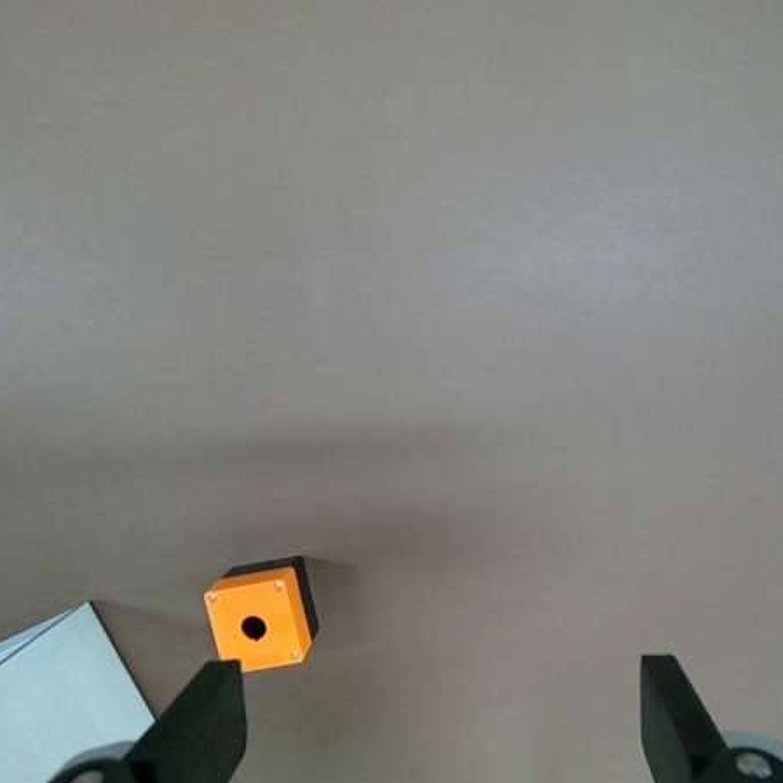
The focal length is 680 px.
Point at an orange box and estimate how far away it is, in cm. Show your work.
Position in the image: (260, 605)
Edge pixels: (252, 566), (272, 667)
Apparent size = √((272 − 252)² + (667 − 566)²) = 103 px
Real size ≈ 9.0 cm
Distance = focal length × real size / apparent size = 680 × 9.0 / 103 = 59.4 cm
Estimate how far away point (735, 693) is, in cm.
66.4
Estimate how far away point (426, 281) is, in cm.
60.3
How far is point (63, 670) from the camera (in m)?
0.57
